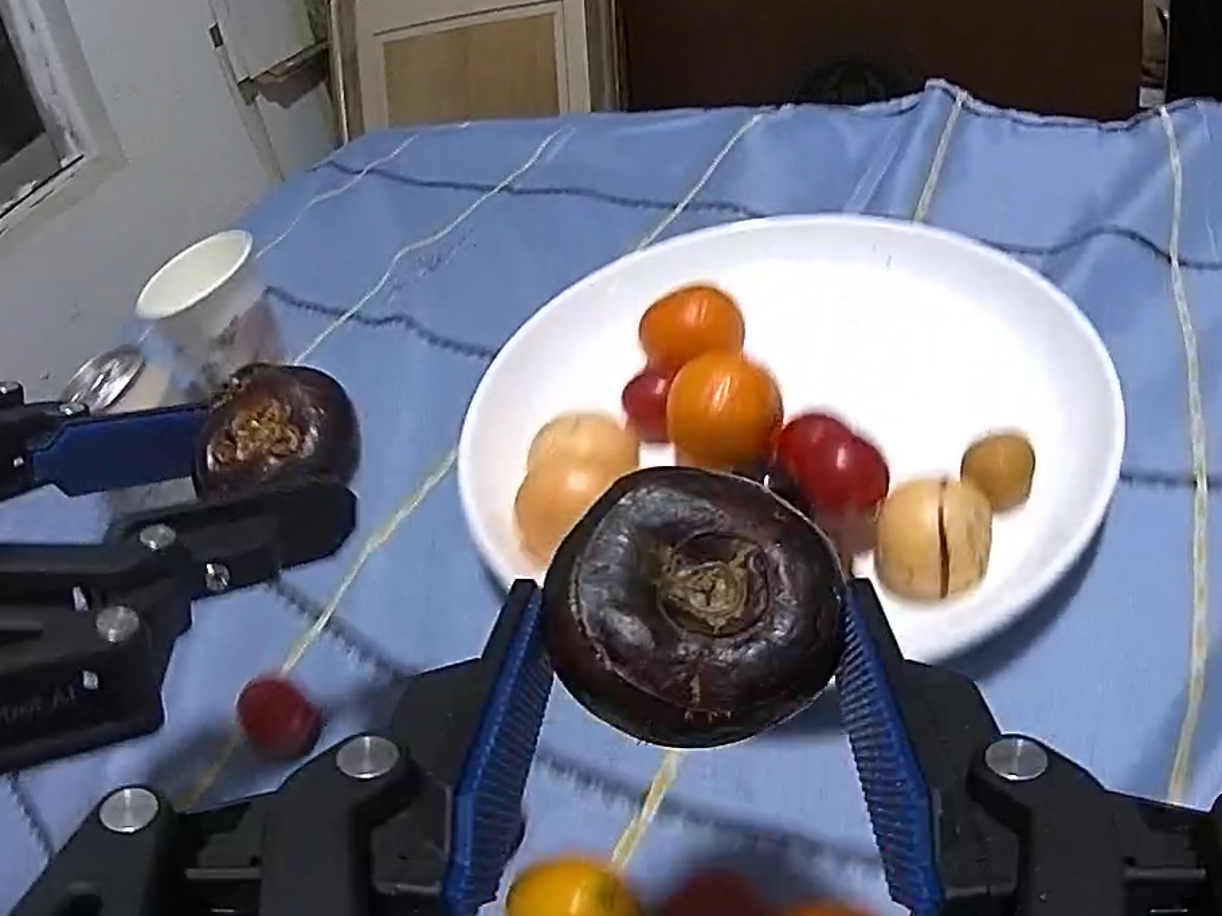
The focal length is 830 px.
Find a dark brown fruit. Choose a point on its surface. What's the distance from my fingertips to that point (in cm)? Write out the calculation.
Where the fingertips would meet: pixel (702, 621), depth ~ 12.9 cm
Dark brown fruit: pixel (693, 602), depth ~ 11.0 cm
Forward = object depth - fingertip depth = 11.0 - 12.9 = -1.9 cm
Right of the fingertips ~ -0.1 cm
Down from the fingertips ~ -0.8 cm
Total distance = sqrt(forward**2 + right**2 + down**2) = sqrt((-1.9)**2 + (-0.1)**2 + (-0.8)**2) = 2.1 cm
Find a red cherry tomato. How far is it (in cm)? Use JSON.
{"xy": [649, 390], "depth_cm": 33.2}
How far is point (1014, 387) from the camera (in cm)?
32.9
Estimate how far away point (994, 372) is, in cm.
34.0
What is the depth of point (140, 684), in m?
0.094
